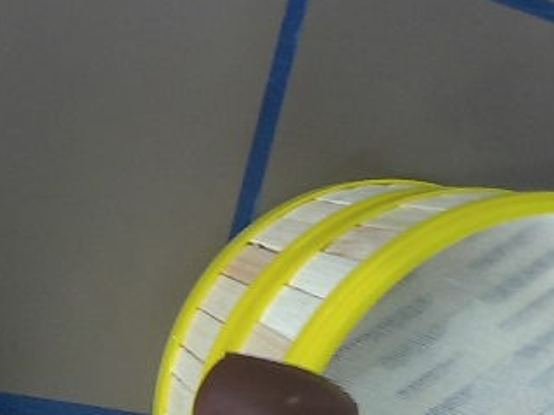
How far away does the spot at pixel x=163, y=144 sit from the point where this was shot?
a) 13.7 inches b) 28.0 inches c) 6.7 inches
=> a)
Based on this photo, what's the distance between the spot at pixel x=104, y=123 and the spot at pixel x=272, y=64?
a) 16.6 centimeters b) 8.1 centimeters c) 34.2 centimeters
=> b)
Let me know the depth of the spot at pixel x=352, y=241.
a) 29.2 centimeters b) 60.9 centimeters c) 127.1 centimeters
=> a)
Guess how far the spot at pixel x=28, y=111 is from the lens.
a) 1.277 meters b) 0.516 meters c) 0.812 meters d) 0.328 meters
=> d)
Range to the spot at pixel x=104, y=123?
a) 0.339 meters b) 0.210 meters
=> a)
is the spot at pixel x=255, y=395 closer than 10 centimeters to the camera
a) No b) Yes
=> a)
